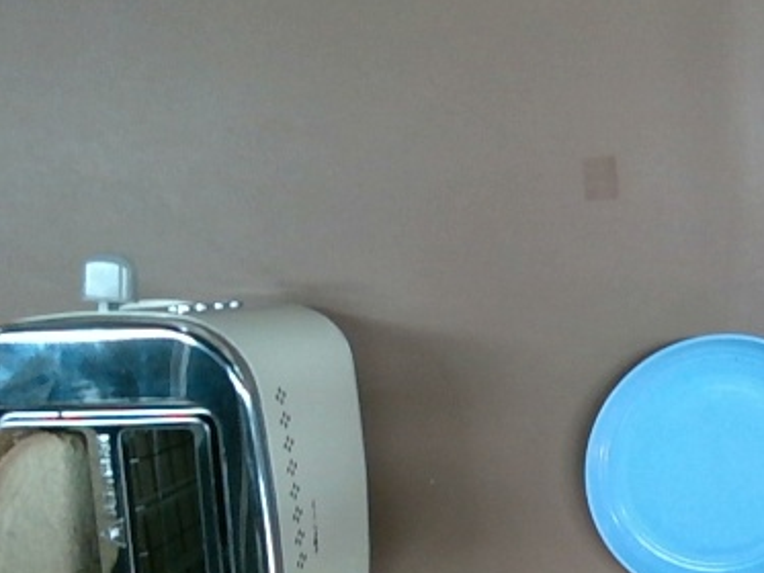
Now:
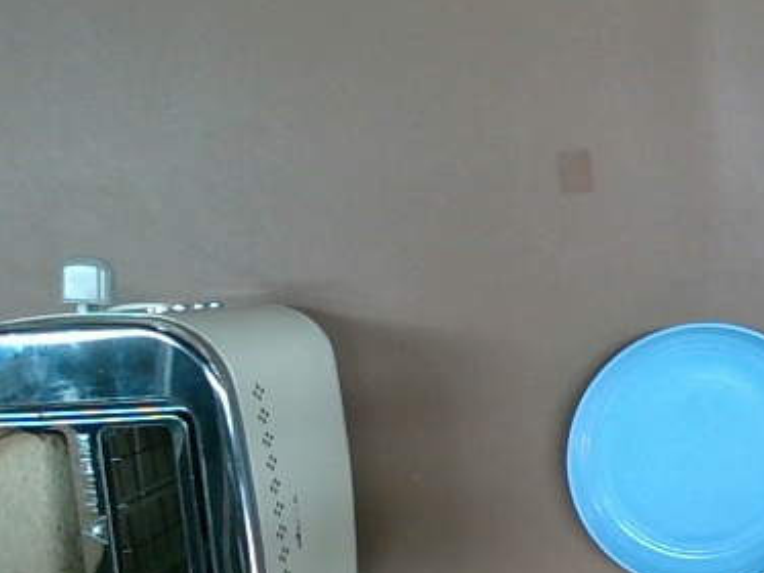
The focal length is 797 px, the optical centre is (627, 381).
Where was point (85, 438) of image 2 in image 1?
[105, 440]
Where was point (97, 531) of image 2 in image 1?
[114, 533]
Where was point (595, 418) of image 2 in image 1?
[614, 428]
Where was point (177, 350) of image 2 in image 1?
[200, 352]
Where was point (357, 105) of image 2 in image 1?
[382, 105]
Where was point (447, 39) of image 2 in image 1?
[475, 41]
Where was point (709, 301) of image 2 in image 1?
[732, 312]
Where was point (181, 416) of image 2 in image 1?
[203, 419]
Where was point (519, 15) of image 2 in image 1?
[548, 19]
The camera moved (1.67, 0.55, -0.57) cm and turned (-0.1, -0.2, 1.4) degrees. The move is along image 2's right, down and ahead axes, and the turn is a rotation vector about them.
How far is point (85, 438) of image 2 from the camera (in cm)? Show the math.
Match in image 1: (105, 440)
Lens distortion: small
Without the rotation = (105, 440) rotated by (0.1, 0.2, -1.4) degrees = (111, 451)
Parallax in x = 111 − 85 = 26 px
Pixels from centre = 111 − 627 = -516 px
Depth = (focal length × move right − pixels from centre × move ahead) ÷ parallax = (797 × 1.67 − (-516) × (-0.57)) ÷ 26 = (1330.99 − 294.12) ÷ 26 = 1036.87 ÷ 26 = 39.9 cm
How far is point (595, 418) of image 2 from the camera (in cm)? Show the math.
Match in image 1: (614, 428)
Lens distortion: small
Without the rotation = (614, 428) rotated by (0.1, 0.2, -1.4) degrees = (618, 427)
Parallax in x = 618 − 595 = 23 px
Pixels from centre = 618 − 627 = -9 px
Depth = (focal length × move right − pixels from centre × move ahead) ÷ parallax = (797 × 1.67 − (-9) × (-0.57)) ÷ 23 = (1330.99 − 5.13) ÷ 23 = 1325.86 ÷ 23 = 57.6 cm
